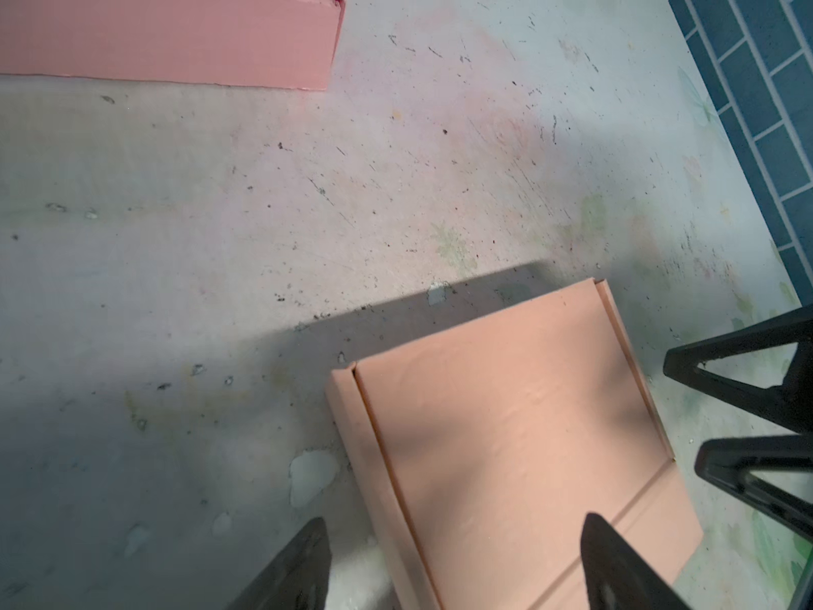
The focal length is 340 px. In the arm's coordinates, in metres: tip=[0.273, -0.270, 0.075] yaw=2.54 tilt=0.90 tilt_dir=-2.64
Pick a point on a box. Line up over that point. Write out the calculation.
Box: pixel (501, 426)
Going straight down, the gripper lands at: (414, 518)
Gap right in the image ≈ 0.038 m
Gap up in the image ≈ 0.028 m
Image right, in the arm's axes = (cos(yaw), sin(yaw)) = (cos(2.54), sin(2.54)) = (-0.824, 0.566)
Image up, in the arm's axes = (-sin(yaw), cos(yaw)) = (-0.566, -0.824)
Move = gap right · image right + gap up · image up = 0.038 · (-0.824, 0.566) + 0.028 · (-0.566, -0.824) = (-0.047, -0.002) m
Goal = tip + move = (0.273, -0.270) + (-0.047, -0.002) = (0.226, -0.272) m
Length of the move = √((-0.047)² + (-0.002)²) = 0.047 m
Already lined up (within 0.02 m)? 0.047 ≥ 0.02, so no
